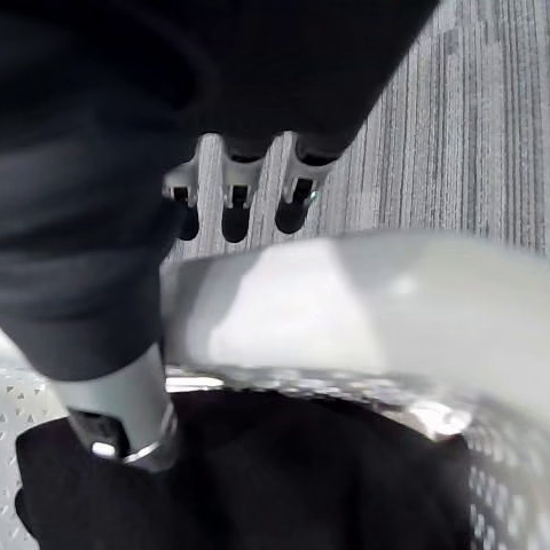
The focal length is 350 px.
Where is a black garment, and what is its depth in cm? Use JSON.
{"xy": [272, 480], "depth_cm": 12.2}
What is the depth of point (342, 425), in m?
0.13
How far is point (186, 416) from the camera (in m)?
0.14
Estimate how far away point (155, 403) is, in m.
0.07
